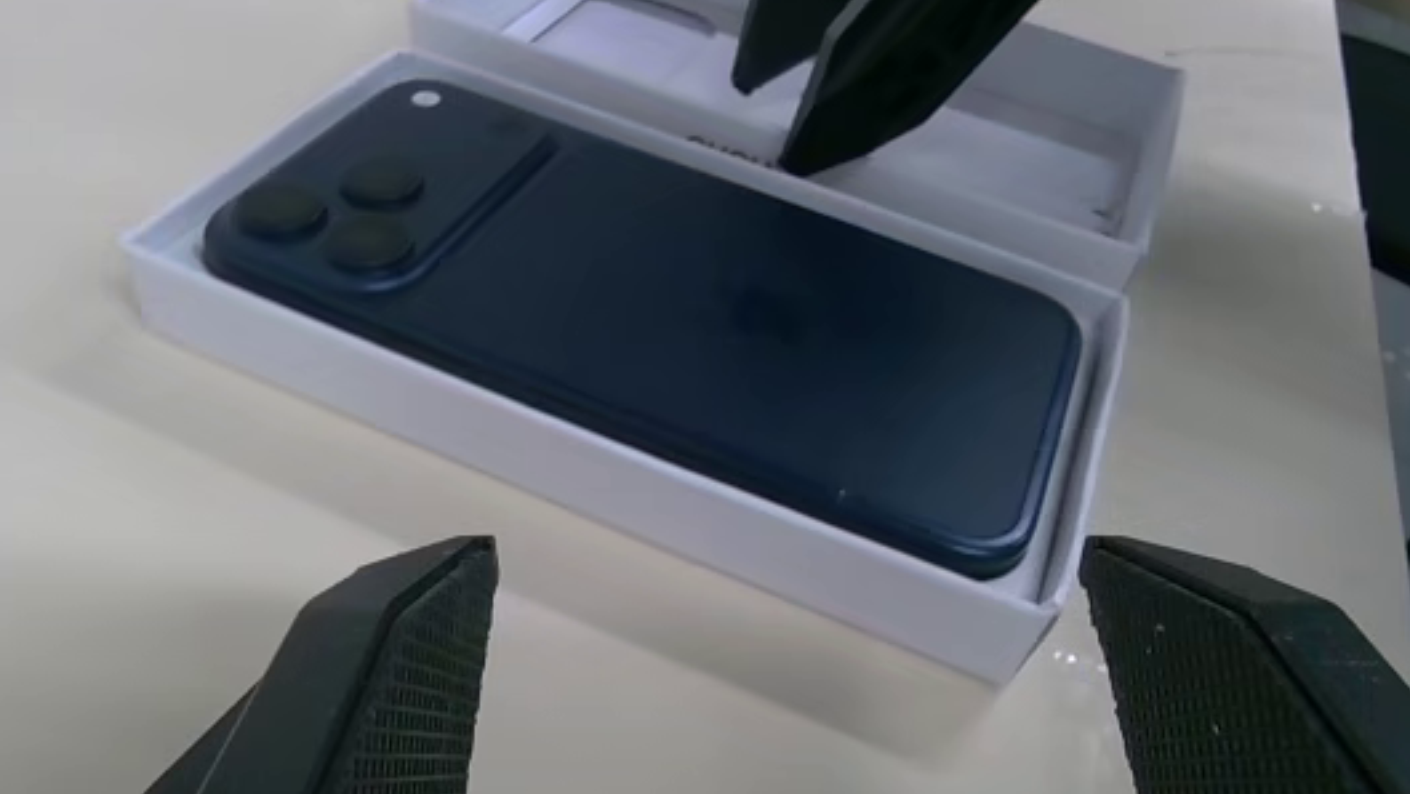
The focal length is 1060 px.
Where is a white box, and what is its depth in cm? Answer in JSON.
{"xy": [982, 630], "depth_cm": 16.4}
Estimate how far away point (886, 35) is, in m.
0.210
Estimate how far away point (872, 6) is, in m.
0.209
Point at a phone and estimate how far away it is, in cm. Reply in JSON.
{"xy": [473, 273], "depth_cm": 19.1}
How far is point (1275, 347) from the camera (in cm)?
24.7
